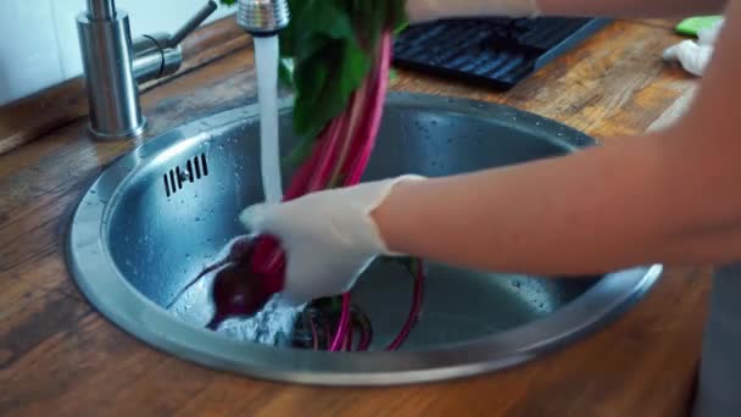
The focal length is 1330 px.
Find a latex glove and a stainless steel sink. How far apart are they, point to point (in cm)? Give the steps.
Latex glove: at (324, 237), depth ≈ 89.1 cm
Stainless steel sink: at (223, 181), depth ≈ 115.5 cm
Gap in the image plane ≈ 10.6 cm
Depth gap = 115.5 - 89.1 = 26.4 cm
Straight-line distance = √(gap in the image plane² + depth gap²) = √(10.6² + 26.4²) = 28.4 cm
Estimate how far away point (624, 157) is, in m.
0.748
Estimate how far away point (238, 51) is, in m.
1.322
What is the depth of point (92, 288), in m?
0.913
